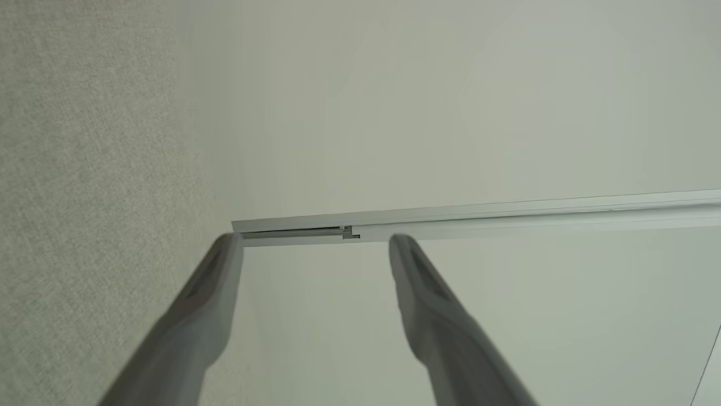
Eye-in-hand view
Along the viewing direction, how far away is the surface at (637, 326)? Give it in cm.

84 cm

Please tell me the depth of the surface at (379, 164) as seen from the camera. Give it in cm.

72 cm

Which lies at a shorter distance from the camera: the surface at (679, 98) or the surface at (374, 342)?

The surface at (679, 98)

From this vantage point, how far off is the surface at (467, 160)? Give it in cm.

72 cm

How far is the surface at (323, 361) from where the picture was taken? Give it in cm.

91 cm

Distance of the surface at (137, 324) from the lens? Give it in cm.

22 cm

